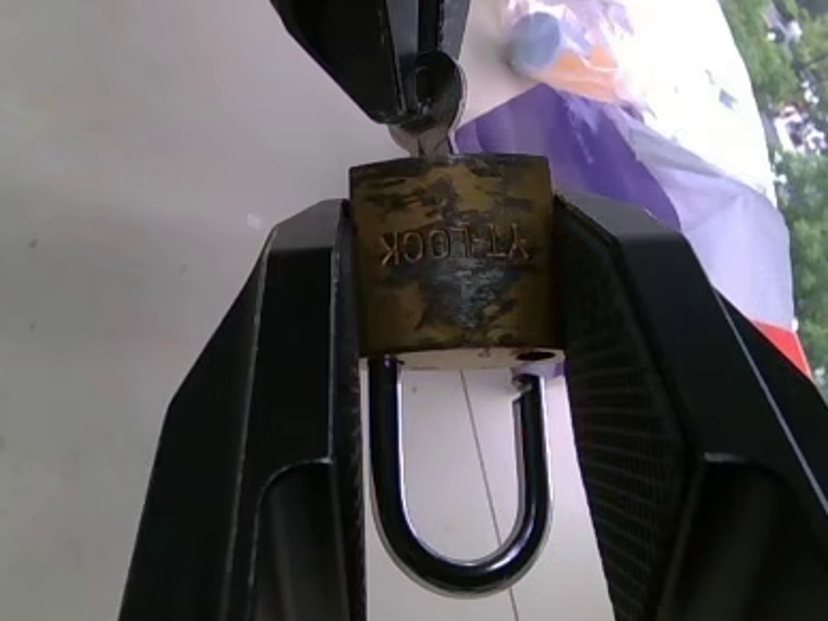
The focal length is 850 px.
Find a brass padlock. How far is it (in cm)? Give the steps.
Position in the image: (451, 252)
Opposite edges: (450, 158), (458, 347)
Apparent span = √((458 - 450)² + (347 - 158)²) = 189 px
Physical span ≈ 2.1 cm
Distance from the camera = focal length × physical span / apparent span = 850 × 2.1 / 189 = 9.4 cm
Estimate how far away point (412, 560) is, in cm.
9.9
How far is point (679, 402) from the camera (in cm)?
6.2
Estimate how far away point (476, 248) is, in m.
0.093
